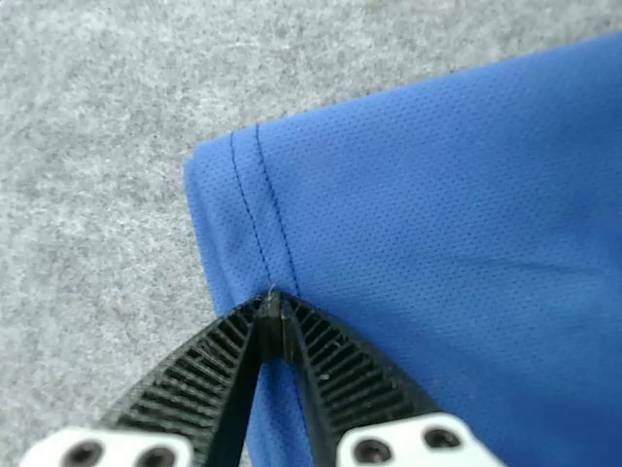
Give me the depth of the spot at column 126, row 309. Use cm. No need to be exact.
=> Looks like 13 cm.
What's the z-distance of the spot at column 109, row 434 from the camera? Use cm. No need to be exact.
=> It's about 7 cm away.
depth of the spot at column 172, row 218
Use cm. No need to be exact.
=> It's 13 cm away.
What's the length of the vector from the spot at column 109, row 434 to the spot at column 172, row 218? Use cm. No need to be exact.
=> Around 7 cm.
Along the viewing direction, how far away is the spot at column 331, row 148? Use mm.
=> Estimated at 114 mm.
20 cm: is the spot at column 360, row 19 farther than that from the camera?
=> no
